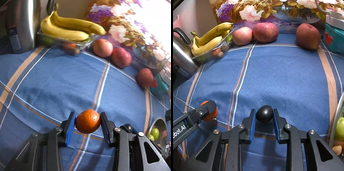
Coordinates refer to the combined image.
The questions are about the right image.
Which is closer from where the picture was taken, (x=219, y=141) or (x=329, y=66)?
(x=219, y=141)

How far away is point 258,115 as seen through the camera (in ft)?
0.35

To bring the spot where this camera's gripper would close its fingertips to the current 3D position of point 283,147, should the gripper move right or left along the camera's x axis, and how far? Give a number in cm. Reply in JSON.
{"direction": "right", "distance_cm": 3.1}

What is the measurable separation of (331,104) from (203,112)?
20.7cm

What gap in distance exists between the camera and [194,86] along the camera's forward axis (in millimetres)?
229

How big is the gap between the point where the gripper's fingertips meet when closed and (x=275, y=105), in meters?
0.02

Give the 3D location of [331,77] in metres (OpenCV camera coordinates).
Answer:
(0.161, -0.022, 0.124)

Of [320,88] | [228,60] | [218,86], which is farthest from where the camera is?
[228,60]

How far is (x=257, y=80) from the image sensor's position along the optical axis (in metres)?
0.17

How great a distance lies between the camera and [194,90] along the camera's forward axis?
0.718 feet

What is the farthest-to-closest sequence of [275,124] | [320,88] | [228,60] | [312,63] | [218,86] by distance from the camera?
[228,60] > [218,86] > [312,63] > [320,88] > [275,124]

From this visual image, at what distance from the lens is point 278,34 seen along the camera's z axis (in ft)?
0.77

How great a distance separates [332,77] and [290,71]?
0.10m

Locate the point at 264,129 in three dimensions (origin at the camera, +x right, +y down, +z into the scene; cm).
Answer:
(0.9, 7.5, 12.3)

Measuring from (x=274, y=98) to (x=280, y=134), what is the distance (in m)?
0.08

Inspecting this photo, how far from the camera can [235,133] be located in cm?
6.6

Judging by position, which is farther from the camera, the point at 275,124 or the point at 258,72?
the point at 258,72

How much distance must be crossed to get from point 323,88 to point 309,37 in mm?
127

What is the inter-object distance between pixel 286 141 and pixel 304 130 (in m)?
0.07

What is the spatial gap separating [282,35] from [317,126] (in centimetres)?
27.8

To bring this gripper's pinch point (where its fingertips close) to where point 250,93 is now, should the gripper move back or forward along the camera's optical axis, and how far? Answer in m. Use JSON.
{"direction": "forward", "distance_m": 0.032}

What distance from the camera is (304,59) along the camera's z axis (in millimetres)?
162

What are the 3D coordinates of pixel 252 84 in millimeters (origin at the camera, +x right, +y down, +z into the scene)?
(-12, -3, 167)

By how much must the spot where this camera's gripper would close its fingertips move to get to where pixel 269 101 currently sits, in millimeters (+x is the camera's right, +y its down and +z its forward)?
(11, -16, 15)

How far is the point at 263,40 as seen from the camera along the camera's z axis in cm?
21.0

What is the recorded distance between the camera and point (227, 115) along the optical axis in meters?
0.15

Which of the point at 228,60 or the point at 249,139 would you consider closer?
the point at 249,139
